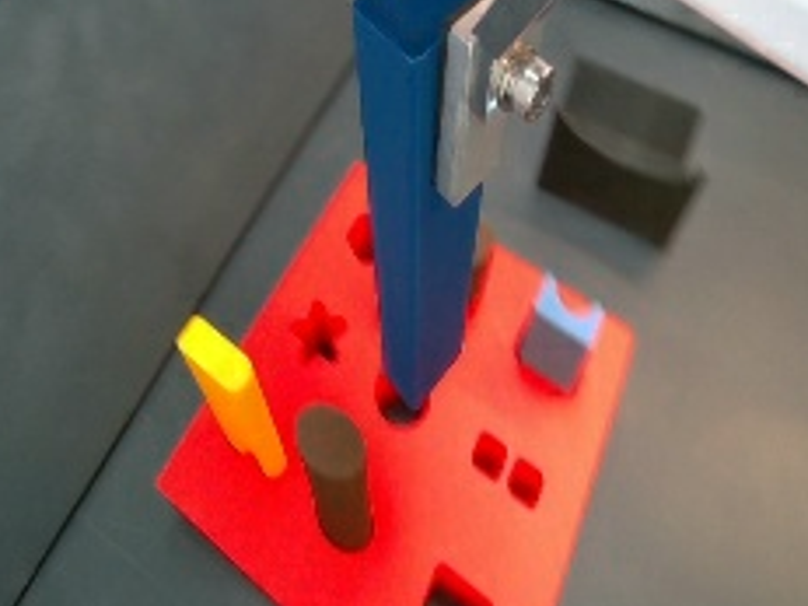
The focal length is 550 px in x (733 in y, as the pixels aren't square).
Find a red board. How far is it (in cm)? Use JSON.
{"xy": [477, 502], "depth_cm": 33.1}
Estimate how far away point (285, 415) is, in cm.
35.5
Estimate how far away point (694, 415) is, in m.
0.408
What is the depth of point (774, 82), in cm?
56.3
